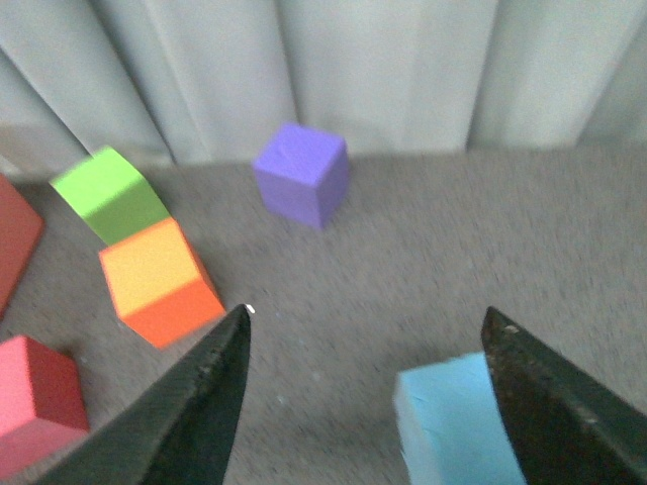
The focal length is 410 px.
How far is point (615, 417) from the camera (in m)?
0.065
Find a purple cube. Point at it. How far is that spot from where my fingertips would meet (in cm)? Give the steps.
Where the fingertips would meet: pixel (363, 321), depth: about 10.2 cm
Purple cube: pixel (301, 166), depth: about 33.8 cm
Forward = object depth - fingertip depth = 33.8 - 10.2 = 23.6 cm
Right of the fingertips: about -2.8 cm
Down from the fingertips: about -8.7 cm
Distance = sqrt(forward^2 + right^2 + down^2) = sqrt(23.6^2 + (-2.8)^2 + (-8.7)^2) = 25.3 cm
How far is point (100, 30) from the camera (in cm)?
32.0
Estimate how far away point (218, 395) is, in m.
0.079
